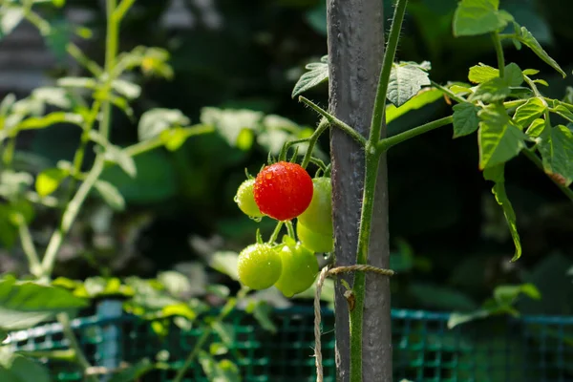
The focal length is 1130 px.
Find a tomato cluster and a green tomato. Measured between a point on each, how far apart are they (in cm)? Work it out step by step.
Tomato cluster: pixel (286, 206), depth ≈ 53.2 cm
Green tomato: pixel (296, 268), depth ≈ 56.7 cm
Offset across the image ≈ 3.2 cm
Depth offset = 56.7 − 53.2 = 3.5 cm
Total distance = √(offset across the image² + depth offset²) = √(3.2² + 3.5²) = 4.7 cm
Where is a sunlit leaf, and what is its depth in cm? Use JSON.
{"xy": [504, 203], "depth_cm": 51.0}
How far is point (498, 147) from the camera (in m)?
0.473
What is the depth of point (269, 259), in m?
0.558
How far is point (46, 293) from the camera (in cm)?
55.9
